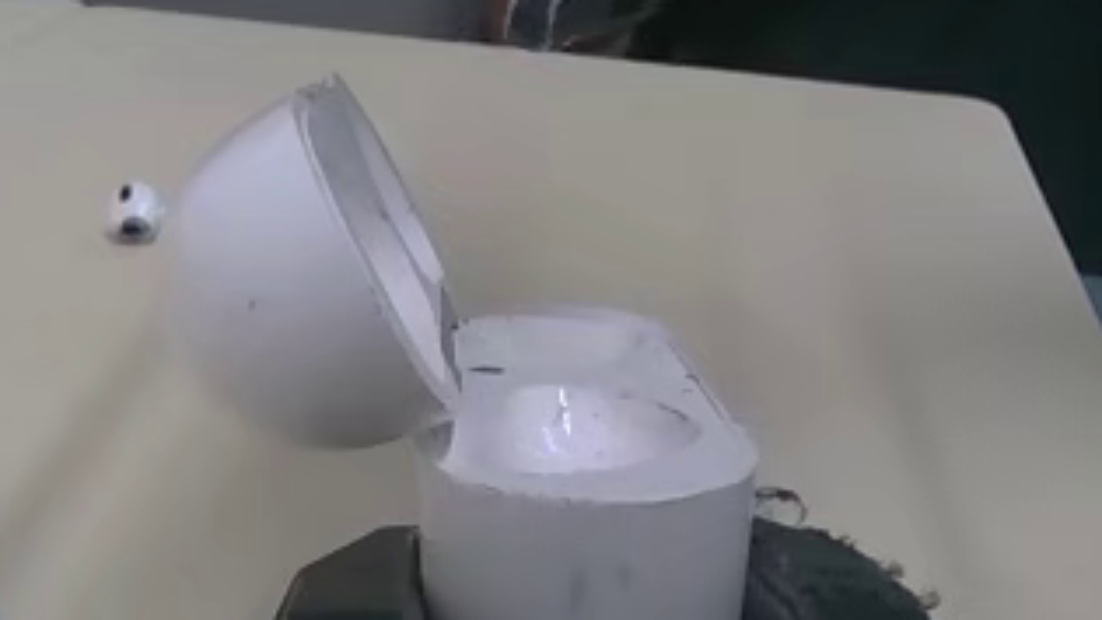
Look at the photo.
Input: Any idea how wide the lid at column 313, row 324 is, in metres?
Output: 0.017 metres
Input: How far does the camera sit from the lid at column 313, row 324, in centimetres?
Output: 8.1 centimetres
